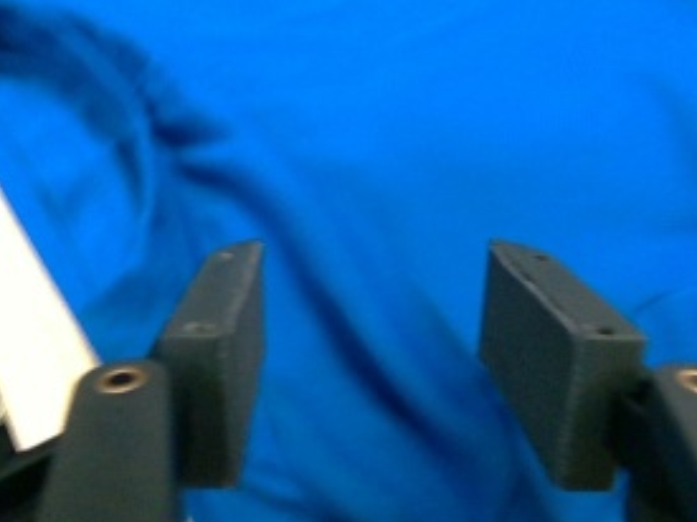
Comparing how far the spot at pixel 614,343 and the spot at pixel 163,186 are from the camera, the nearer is the spot at pixel 614,343.
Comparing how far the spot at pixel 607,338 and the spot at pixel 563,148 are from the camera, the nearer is the spot at pixel 607,338.
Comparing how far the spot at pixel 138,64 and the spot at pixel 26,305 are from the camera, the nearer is the spot at pixel 26,305.
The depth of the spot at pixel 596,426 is 72 millimeters.
